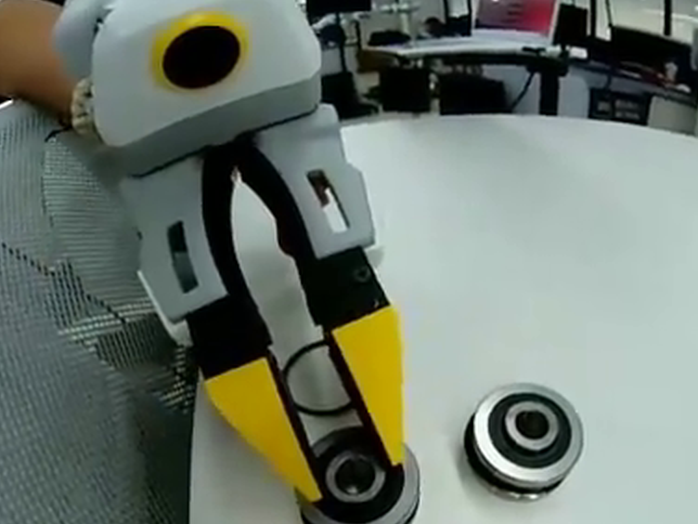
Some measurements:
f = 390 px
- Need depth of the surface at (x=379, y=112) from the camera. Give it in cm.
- approximately 342cm
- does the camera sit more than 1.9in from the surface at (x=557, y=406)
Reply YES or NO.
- YES
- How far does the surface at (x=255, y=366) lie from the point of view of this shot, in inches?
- approximately 4in
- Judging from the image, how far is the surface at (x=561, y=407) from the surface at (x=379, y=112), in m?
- approximately 3.61m
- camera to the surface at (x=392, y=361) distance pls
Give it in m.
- approximately 0.12m
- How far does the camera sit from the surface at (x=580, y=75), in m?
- approximately 1.46m
